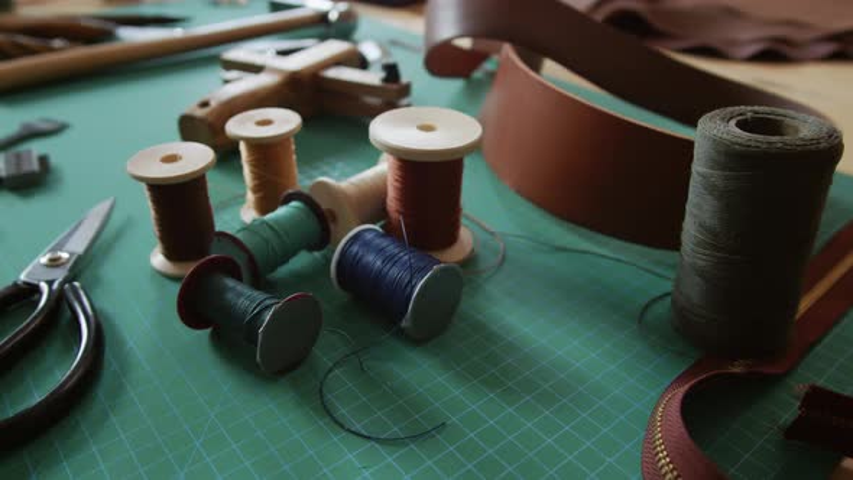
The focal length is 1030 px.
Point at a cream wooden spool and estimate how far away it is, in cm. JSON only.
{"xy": [430, 148], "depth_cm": 43.0}
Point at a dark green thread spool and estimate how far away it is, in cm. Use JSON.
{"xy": [751, 226], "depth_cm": 38.4}
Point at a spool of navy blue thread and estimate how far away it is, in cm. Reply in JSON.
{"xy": [398, 281], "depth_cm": 41.1}
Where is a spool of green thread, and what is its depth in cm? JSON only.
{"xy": [249, 314], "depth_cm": 39.2}
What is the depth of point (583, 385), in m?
0.40
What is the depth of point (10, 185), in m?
0.52
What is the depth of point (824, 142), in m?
0.37
